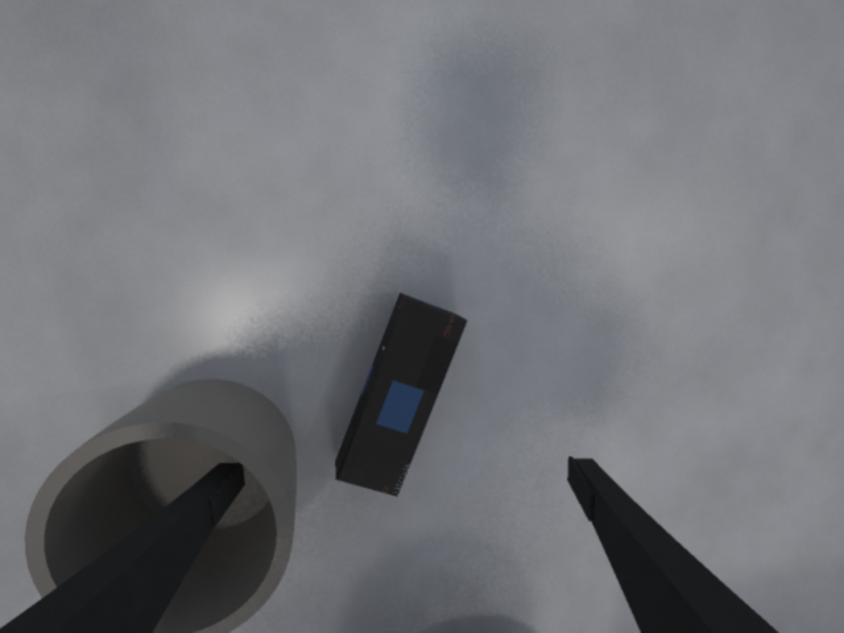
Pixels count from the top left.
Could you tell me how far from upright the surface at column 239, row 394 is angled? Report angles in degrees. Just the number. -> 5
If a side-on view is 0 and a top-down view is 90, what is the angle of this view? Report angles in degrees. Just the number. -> 77
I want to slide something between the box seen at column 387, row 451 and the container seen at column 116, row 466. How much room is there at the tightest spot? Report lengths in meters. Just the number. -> 0.014
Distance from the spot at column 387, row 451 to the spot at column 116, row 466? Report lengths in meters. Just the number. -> 0.095
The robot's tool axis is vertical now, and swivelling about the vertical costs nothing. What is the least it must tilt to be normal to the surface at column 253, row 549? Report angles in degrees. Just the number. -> 87
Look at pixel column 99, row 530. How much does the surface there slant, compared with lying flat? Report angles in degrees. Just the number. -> 87
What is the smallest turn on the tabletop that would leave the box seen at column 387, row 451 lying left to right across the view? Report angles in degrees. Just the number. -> 68
